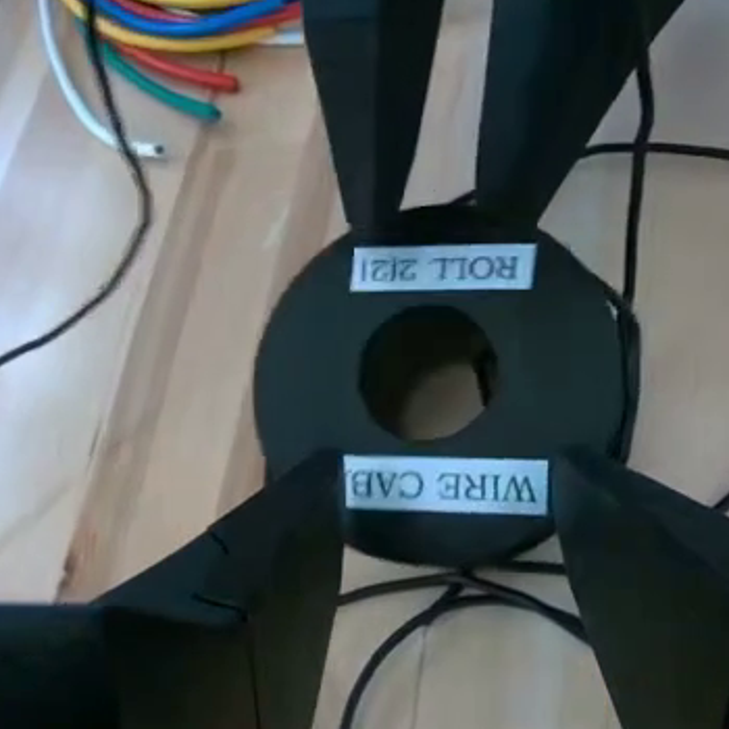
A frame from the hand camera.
Is the black round spool's width bigger than 3 centimeters? Yes.
what is distance of the black round spool to the camera
Measure in cm. Round it. 12 centimeters.
